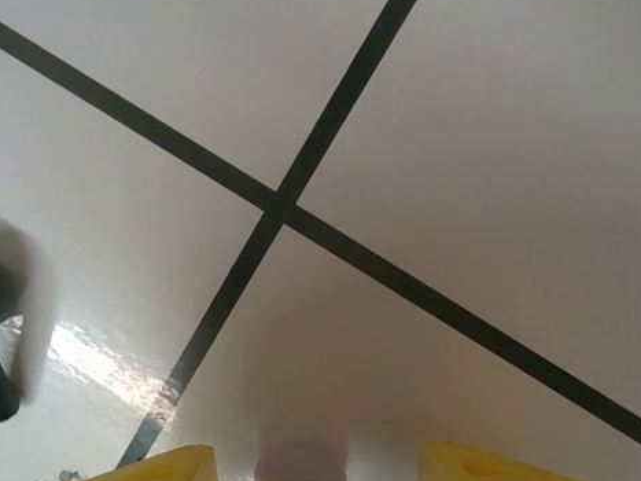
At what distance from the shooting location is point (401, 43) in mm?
90

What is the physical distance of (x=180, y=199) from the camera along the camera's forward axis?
9.6cm

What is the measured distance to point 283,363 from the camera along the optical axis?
0.099m

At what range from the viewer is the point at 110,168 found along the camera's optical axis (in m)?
0.096

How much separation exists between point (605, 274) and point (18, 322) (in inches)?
4.22

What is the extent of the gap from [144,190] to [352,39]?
44 mm

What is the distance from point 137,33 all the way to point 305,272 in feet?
0.163

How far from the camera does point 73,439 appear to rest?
10.4cm

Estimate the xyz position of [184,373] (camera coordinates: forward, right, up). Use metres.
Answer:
(0.100, -0.026, -0.025)

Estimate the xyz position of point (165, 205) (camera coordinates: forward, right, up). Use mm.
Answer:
(96, -28, 6)

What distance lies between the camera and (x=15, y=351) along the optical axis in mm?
102

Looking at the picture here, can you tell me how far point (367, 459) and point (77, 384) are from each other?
5.8 cm

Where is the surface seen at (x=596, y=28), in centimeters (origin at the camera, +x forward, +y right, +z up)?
(8.7, 4.3, 3.3)

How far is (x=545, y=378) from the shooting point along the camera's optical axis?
0.095m

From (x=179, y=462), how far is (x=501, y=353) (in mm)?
57

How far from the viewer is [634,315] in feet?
0.304

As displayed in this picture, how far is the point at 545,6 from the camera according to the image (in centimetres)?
8.7

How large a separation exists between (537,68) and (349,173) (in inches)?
1.34
